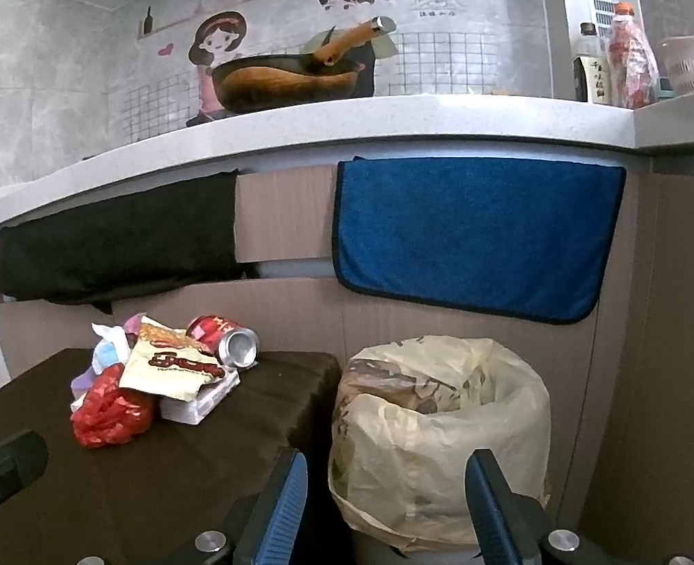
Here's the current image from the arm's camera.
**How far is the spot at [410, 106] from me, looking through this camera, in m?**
0.485 m

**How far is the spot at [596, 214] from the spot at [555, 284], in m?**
0.111 m

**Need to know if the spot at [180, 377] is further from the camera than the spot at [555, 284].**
nope

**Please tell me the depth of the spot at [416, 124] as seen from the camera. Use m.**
0.489 m

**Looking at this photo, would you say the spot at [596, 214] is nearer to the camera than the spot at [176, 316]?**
yep

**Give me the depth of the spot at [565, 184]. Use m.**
0.478 m

